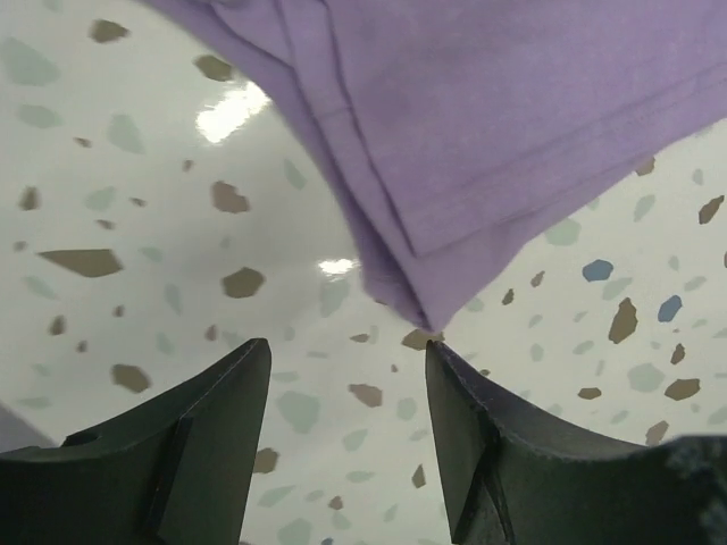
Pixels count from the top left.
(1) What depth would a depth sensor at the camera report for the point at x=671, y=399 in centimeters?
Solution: 25.6 centimetres.
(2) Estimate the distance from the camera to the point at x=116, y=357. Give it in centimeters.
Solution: 20.9 centimetres.
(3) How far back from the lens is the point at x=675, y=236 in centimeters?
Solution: 21.6 centimetres.
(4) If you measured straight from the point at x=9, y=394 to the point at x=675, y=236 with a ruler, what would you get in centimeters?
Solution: 33.2 centimetres.
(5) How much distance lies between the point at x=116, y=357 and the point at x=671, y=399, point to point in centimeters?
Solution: 30.3 centimetres.
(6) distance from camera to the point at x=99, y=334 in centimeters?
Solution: 20.3 centimetres.
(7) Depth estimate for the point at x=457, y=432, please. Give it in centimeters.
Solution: 9.9 centimetres.
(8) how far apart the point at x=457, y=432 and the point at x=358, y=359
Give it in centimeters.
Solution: 12.7 centimetres.
